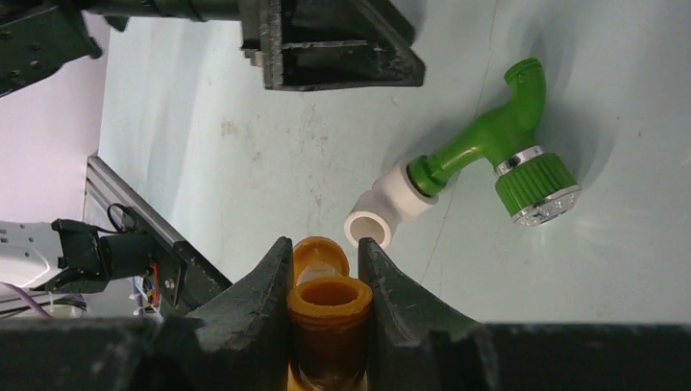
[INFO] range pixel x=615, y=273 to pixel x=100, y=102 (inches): 32.6
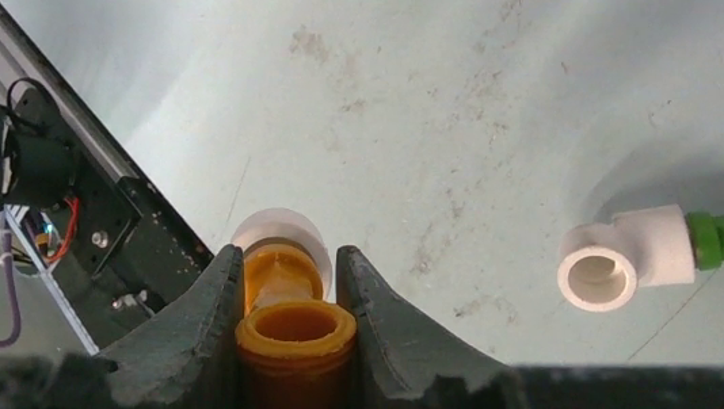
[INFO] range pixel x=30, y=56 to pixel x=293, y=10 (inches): 12.1
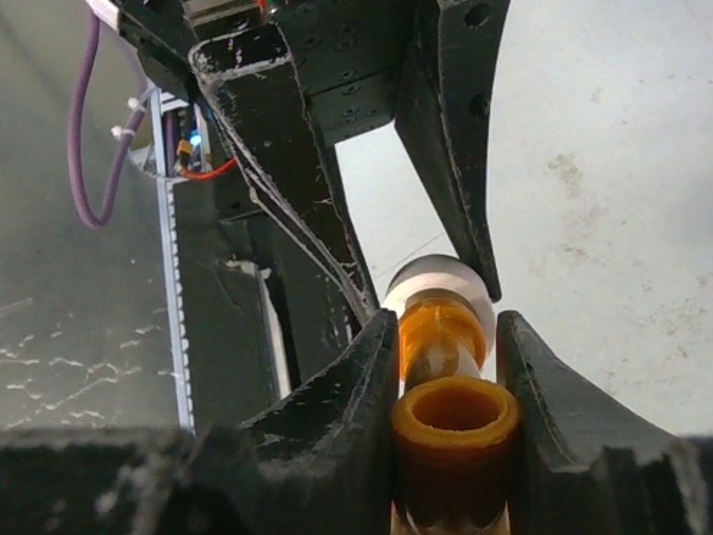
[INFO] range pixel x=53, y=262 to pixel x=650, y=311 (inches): 17.6
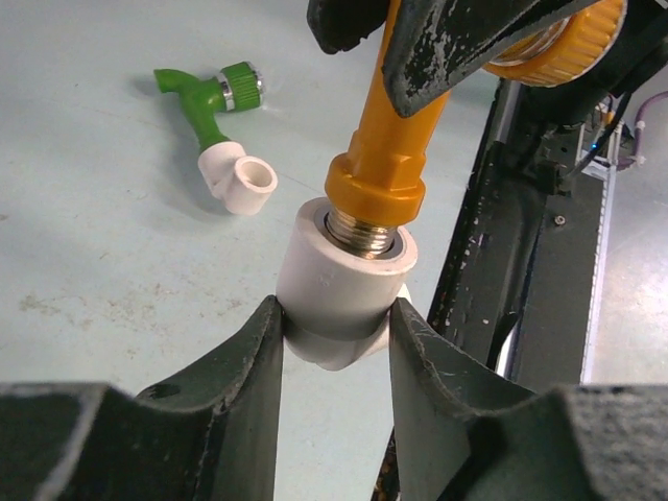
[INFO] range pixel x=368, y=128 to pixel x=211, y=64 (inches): 14.4
